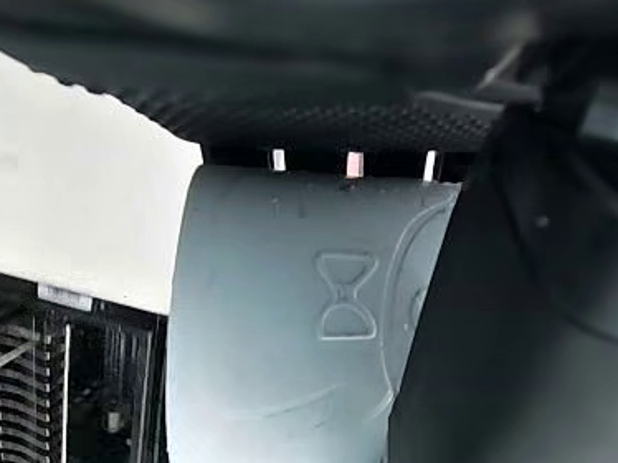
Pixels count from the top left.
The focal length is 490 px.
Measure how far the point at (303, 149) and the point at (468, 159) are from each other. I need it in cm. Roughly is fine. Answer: 3 centimeters.
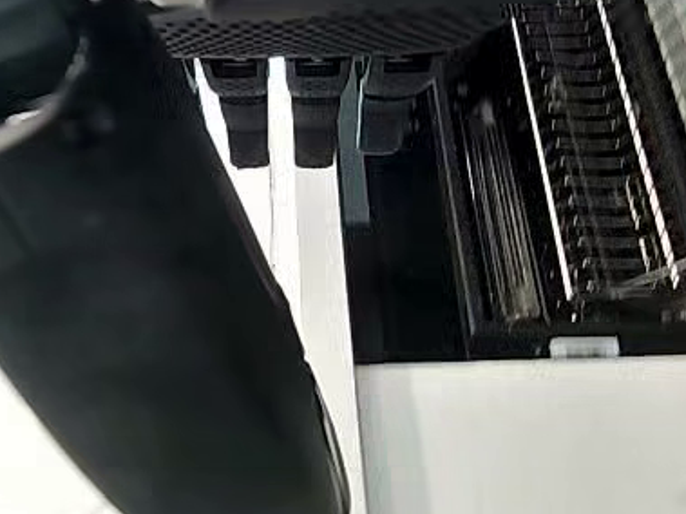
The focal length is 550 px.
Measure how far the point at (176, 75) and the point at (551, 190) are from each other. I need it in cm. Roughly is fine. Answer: 56 centimeters.
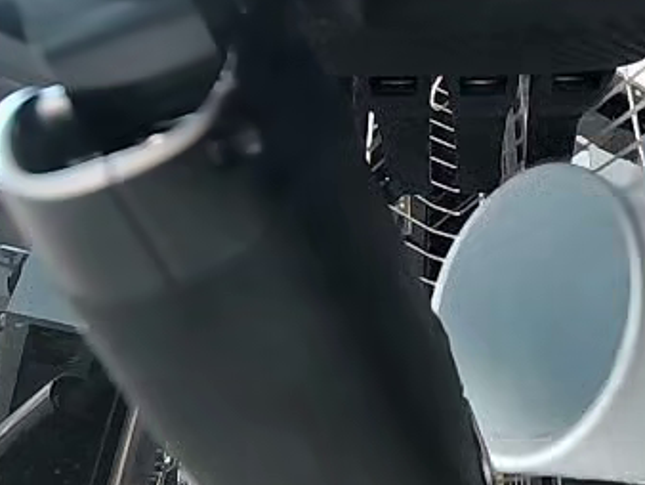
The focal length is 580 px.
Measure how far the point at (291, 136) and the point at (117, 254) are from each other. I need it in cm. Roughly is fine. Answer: 2 centimeters.
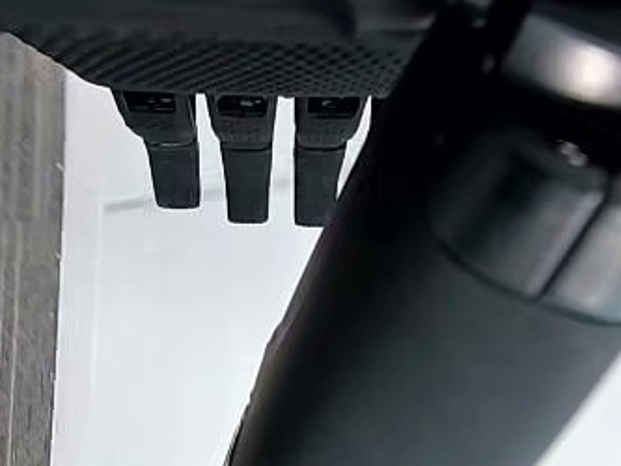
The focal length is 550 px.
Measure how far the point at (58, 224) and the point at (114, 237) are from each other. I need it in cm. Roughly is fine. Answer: 12 centimeters.
